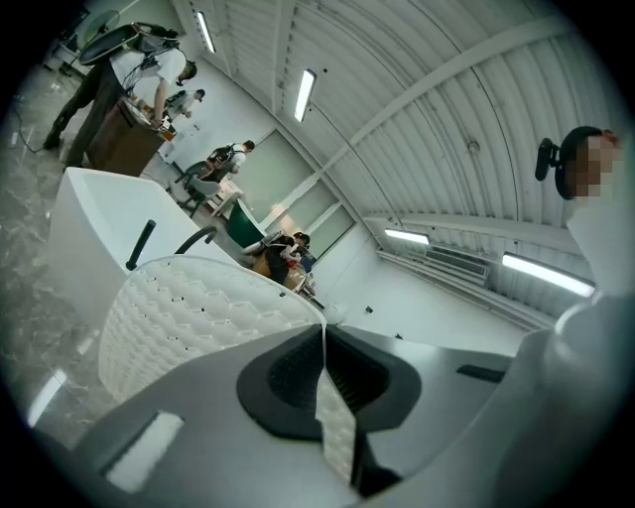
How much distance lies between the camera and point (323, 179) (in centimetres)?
377.8

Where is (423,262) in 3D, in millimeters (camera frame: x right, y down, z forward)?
(2251, 221, 2917)

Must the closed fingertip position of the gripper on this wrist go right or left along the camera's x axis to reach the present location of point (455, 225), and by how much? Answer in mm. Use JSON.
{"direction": "right", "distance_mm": 1868}

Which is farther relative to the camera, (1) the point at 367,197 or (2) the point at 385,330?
(1) the point at 367,197

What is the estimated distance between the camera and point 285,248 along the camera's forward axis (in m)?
2.352

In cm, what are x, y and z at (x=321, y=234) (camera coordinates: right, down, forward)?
(5.0, -49.2, 412.8)

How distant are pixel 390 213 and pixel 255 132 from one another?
3.810m

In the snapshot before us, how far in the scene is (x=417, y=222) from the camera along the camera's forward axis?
92.83 inches

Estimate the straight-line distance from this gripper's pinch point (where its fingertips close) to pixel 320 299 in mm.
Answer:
4338

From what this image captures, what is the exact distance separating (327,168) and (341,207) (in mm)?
1158

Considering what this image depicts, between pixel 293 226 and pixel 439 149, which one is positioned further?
pixel 293 226

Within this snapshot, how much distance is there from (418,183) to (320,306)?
150.14 inches

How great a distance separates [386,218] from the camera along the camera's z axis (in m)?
2.973

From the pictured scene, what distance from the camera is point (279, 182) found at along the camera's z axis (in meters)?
3.495

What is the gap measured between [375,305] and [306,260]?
2.091m

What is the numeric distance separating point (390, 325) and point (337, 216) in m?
3.068

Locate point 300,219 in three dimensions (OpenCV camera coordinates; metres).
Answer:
(-0.526, -0.860, 3.880)

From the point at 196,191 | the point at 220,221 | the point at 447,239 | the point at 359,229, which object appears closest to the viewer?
the point at 196,191

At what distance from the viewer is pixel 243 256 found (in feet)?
8.451

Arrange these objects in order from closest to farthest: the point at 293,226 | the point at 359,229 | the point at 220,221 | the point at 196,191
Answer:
the point at 196,191
the point at 220,221
the point at 293,226
the point at 359,229

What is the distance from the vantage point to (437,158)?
140.3 centimetres

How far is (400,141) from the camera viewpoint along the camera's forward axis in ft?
5.360

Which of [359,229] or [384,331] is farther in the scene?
[359,229]

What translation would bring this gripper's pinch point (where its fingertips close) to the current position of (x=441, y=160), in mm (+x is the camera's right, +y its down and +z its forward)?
(1473, -1186, 1265)

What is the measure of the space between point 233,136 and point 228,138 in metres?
0.130

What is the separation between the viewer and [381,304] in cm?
347.2

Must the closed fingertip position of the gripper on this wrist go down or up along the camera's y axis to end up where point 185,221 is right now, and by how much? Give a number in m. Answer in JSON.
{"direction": "up", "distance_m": 0.251}
